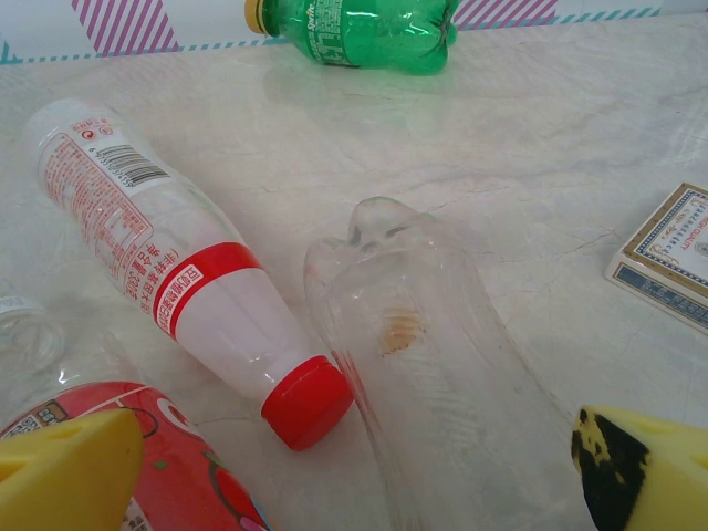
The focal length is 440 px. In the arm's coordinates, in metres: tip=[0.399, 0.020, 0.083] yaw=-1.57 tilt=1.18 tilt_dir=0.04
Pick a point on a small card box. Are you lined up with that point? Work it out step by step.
Small card box: pixel (675, 254)
Going straight down, the gripper lands at: (372, 507)
Offset right in the image ~ 0.128 m
Offset up in the image ~ 0.086 m
Image right, in the arm's axes = (cos(yaw), sin(yaw)) = (cos(-1.57), sin(-1.57)) = (0.001, -1.000)
Image up, in the arm's axes = (-sin(yaw), cos(yaw)) = (1.000, 0.001)
Move = offset right * image right + offset up * image up = 0.128 * (0.001, -1.000) + 0.086 * (1.000, 0.001) = (0.086, -0.128) m
Goal = tip + move = (0.399, 0.020) + (0.086, -0.128) = (0.485, -0.108) m
Length of the move = sqrt(0.086**2 + (-0.128)**2) = 0.154 m
Lined up (within 0.02 m)? 0.154 >= 0.02, so no
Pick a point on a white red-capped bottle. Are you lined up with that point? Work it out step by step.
White red-capped bottle: pixel (177, 266)
Going straight down, the gripper lands at: (372, 507)
Offset right in the image ~ -0.069 m
Offset up in the image ~ 0.073 m
Image right, in the arm's axes = (cos(yaw), sin(yaw)) = (cos(-1.57), sin(-1.57)) = (0.001, -1.000)
Image up, in the arm's axes = (-sin(yaw), cos(yaw)) = (1.000, 0.001)
Move = offset right * image right + offset up * image up = -0.069 * (0.001, -1.000) + 0.073 * (1.000, 0.001) = (0.073, 0.069) m
Goal = tip + move = (0.399, 0.020) + (0.073, 0.069) = (0.472, 0.089) m
Length of the move = sqrt(0.073**2 + 0.069**2) = 0.100 m
Lined up (within 0.02 m)? 0.100 >= 0.02, so no
